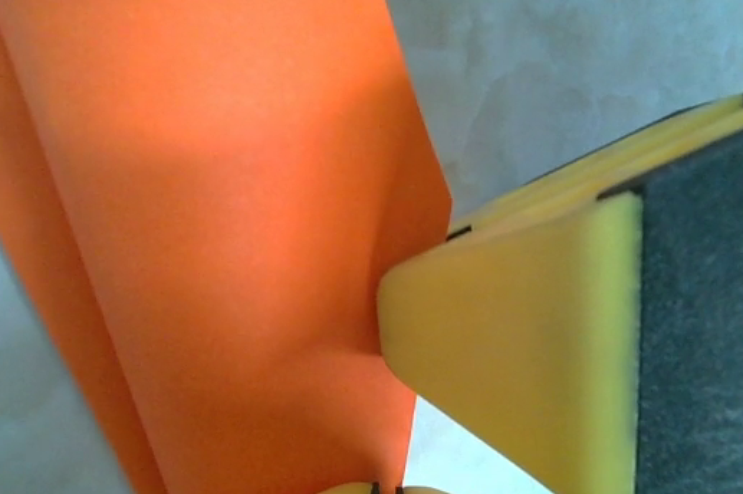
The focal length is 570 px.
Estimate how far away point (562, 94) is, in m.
0.132
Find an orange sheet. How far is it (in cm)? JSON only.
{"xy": [203, 216], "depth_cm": 7.5}
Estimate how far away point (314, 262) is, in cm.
8.4
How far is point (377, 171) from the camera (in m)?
0.092
